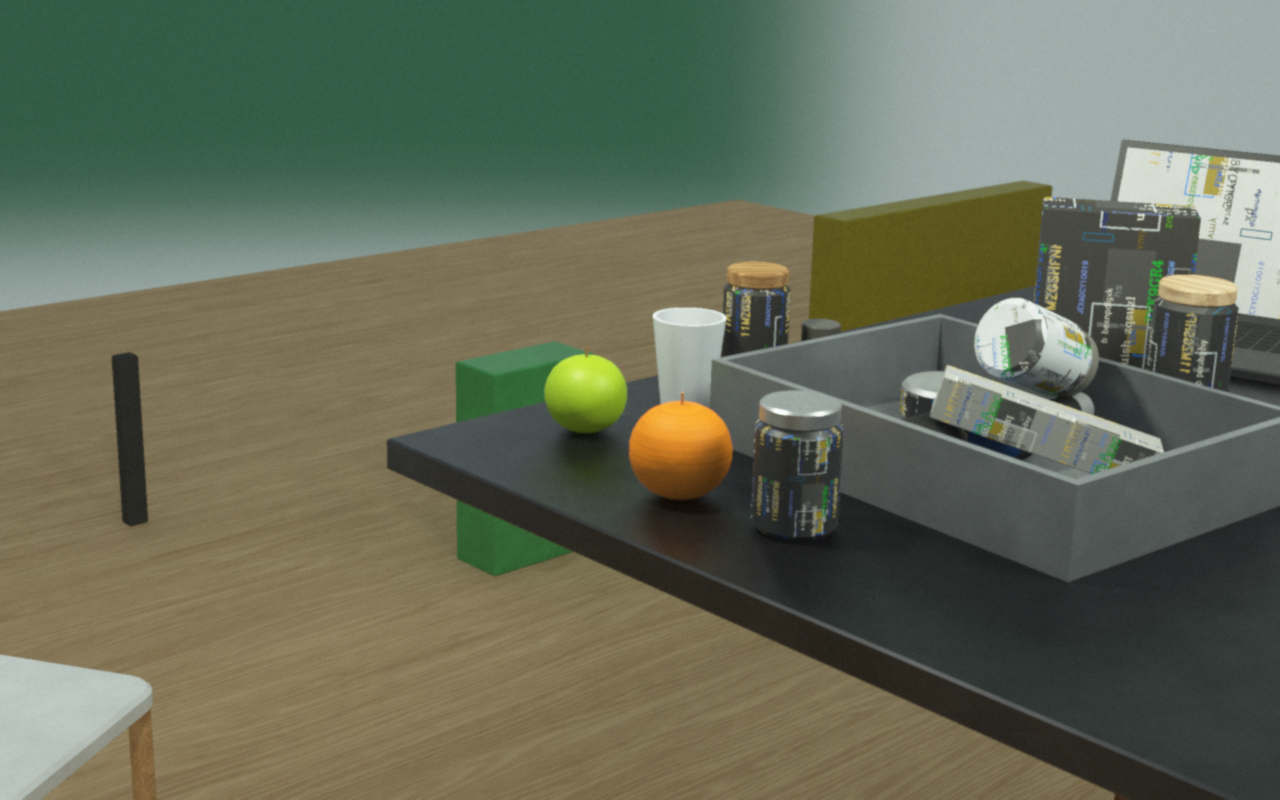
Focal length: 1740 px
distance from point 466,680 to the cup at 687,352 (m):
1.72
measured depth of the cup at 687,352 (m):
1.60
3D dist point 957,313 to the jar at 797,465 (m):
0.79
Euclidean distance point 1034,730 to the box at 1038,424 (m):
0.39
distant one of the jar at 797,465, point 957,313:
point 957,313
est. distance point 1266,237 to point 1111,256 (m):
0.45
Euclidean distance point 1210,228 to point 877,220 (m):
2.30
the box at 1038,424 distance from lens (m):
1.40
